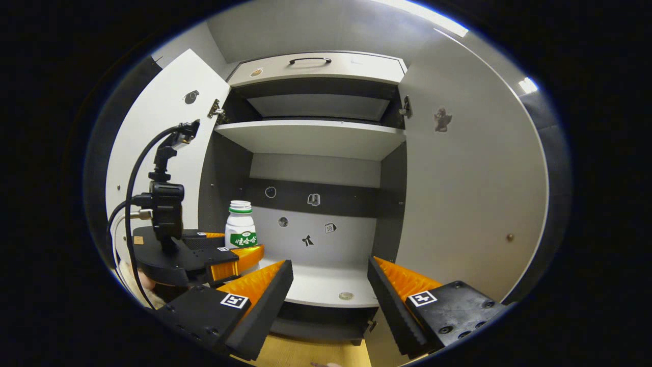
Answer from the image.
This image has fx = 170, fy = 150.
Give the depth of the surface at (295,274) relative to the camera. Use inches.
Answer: 16.9 inches
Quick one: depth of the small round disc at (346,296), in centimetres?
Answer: 32.5 centimetres
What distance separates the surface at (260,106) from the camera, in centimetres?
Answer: 50.1 centimetres
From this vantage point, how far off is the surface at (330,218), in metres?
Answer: 0.554 metres
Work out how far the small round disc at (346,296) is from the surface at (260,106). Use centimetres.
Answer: 73.9 centimetres
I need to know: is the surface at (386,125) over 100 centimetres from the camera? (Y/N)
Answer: N
